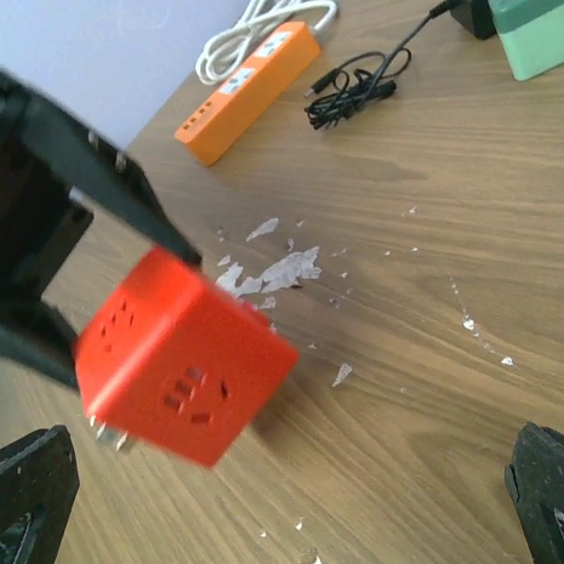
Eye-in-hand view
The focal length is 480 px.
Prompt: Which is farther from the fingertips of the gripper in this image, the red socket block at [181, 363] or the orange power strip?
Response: The orange power strip

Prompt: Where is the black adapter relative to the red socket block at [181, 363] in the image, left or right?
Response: Right

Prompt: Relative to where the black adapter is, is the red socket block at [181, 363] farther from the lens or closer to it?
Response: Closer

